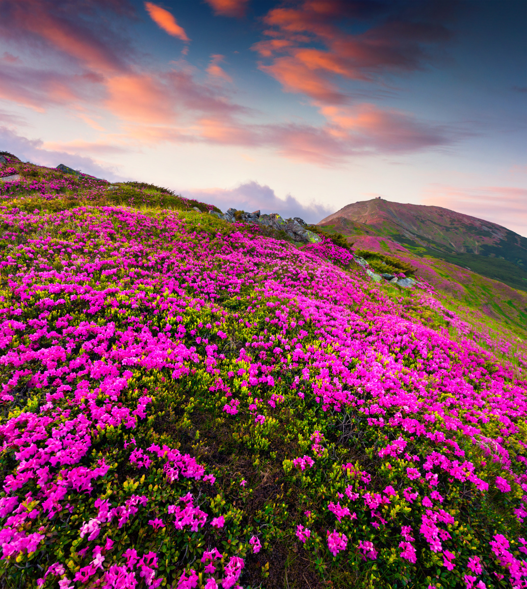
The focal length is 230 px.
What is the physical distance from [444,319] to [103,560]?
70.0ft

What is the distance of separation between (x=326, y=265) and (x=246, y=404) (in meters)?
16.8

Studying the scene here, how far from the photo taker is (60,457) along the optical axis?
3996 mm

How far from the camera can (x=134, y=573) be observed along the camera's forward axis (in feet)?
9.86

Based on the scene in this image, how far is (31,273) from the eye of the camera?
29.9ft

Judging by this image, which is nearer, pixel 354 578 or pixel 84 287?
pixel 354 578

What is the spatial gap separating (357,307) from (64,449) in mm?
14470

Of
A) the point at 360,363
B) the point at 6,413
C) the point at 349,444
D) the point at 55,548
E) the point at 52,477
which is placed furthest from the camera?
the point at 360,363

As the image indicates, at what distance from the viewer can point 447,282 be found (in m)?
34.0

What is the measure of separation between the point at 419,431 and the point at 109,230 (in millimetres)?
18450

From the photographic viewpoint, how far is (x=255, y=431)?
18.6 ft

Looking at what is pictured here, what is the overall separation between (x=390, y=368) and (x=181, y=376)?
25.0 feet

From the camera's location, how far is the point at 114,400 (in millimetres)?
5223

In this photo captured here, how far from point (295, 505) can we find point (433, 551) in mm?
2552

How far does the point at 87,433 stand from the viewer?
4484 millimetres

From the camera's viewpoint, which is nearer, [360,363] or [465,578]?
[465,578]

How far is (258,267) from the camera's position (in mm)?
16828

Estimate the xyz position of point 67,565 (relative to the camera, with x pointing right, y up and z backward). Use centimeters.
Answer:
(-260, -360, -305)

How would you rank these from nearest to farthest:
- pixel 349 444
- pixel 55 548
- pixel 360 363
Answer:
pixel 55 548
pixel 349 444
pixel 360 363

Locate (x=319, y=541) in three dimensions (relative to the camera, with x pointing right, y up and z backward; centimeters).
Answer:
(103, -454, -422)

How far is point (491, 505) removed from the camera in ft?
17.1

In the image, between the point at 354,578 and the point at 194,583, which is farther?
the point at 354,578

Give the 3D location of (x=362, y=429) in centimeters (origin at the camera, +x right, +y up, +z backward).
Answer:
(278, -377, -642)
